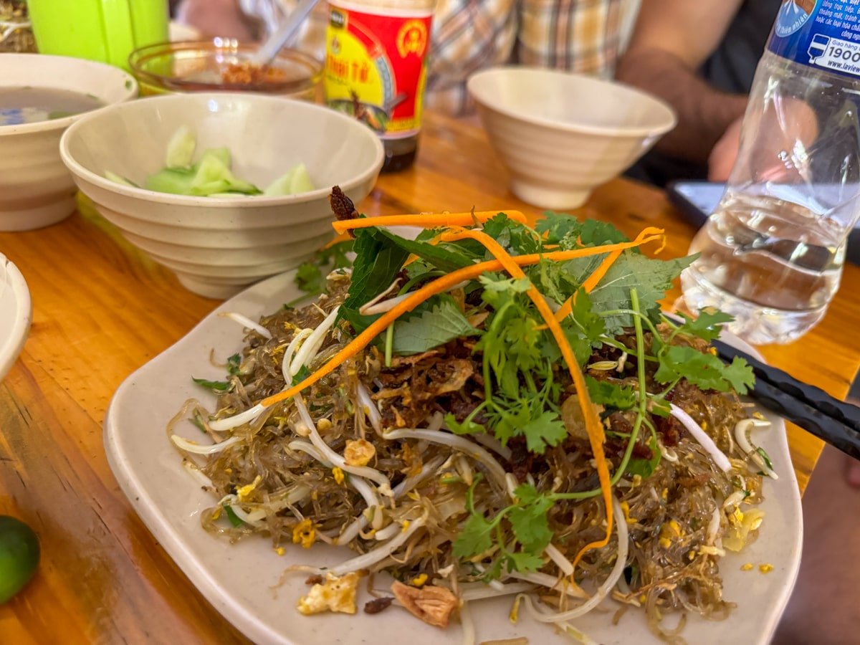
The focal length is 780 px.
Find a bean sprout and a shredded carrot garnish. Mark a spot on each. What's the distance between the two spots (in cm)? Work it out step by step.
Bean sprout: pixel (701, 438), depth ≈ 26.3 cm
Shredded carrot garnish: pixel (421, 297), depth ≈ 23.8 cm
Gap across the image ≈ 10.5 cm
Depth gap = 26.3 − 23.8 = 2.5 cm
Straight-line distance = √(gap across the image² + depth gap²) = √(10.5² + 2.5²) = 10.8 cm
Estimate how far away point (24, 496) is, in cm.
24.8
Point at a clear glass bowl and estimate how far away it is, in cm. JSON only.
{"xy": [214, 64], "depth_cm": 45.2}
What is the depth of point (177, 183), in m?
0.343
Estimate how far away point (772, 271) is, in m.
0.375
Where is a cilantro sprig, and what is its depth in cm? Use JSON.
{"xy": [498, 534], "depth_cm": 23.1}
